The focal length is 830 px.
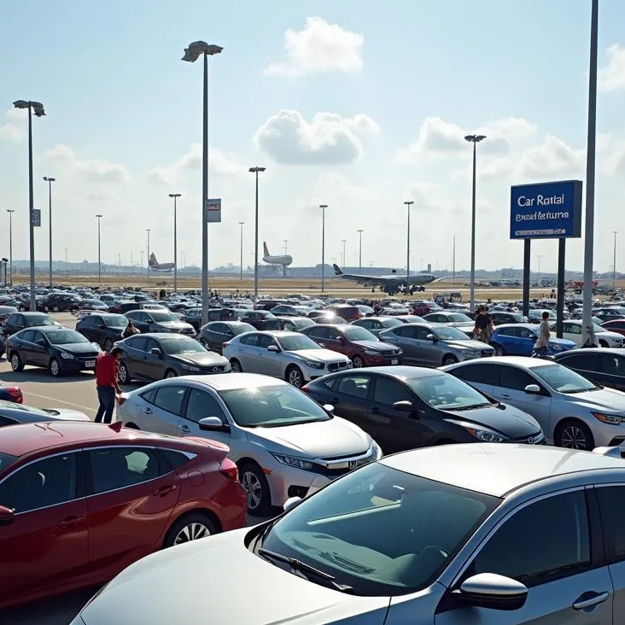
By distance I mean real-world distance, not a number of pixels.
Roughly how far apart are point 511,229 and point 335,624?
27979 millimetres

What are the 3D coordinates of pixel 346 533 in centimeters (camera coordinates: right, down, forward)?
(19, 124, 462)

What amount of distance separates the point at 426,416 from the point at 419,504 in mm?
6741

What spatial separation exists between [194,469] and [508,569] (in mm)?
3764

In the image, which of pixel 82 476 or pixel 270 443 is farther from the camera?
pixel 270 443

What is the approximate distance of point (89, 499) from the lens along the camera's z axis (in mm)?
6558

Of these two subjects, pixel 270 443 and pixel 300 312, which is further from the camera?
pixel 300 312

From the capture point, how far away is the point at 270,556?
15.0 ft

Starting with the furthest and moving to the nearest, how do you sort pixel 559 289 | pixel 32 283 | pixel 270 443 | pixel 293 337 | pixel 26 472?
pixel 32 283 > pixel 559 289 > pixel 293 337 > pixel 270 443 > pixel 26 472

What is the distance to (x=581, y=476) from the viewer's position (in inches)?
183

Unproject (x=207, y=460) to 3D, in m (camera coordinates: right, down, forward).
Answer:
(-0.95, 1.34, 7.48)

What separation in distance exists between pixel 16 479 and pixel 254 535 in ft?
7.53

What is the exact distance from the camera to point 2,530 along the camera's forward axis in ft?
19.8

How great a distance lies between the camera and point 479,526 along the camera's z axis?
421 cm

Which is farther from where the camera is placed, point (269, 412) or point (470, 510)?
point (269, 412)

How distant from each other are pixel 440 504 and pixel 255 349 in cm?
1711

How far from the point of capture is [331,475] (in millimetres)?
8995

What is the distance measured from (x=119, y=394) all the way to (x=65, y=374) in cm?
1007

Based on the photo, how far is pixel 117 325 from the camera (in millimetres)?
29997

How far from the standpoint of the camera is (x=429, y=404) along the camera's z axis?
1144 centimetres

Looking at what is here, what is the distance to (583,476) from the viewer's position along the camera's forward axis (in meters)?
4.65

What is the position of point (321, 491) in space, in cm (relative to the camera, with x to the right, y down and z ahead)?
(6, 113, 522)

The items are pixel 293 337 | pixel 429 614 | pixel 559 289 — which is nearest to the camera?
pixel 429 614
